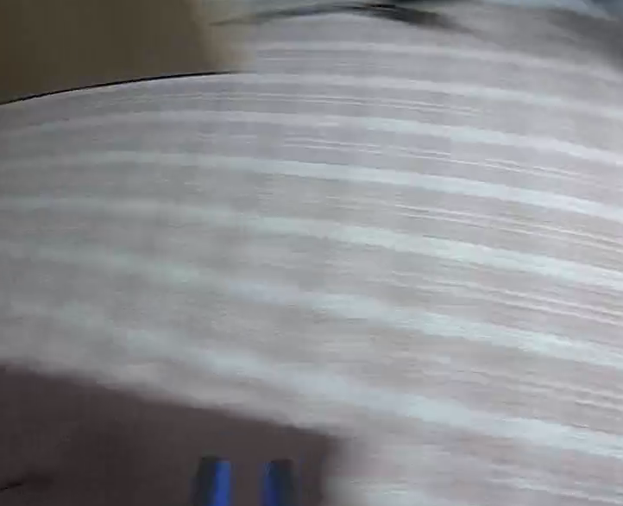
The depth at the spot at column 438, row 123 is 0.290 m.
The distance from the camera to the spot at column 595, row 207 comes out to 0.228 m.
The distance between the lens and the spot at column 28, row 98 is 0.449 m.
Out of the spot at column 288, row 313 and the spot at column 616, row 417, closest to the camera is the spot at column 616, row 417.
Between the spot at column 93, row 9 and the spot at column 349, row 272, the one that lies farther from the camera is the spot at column 93, row 9.
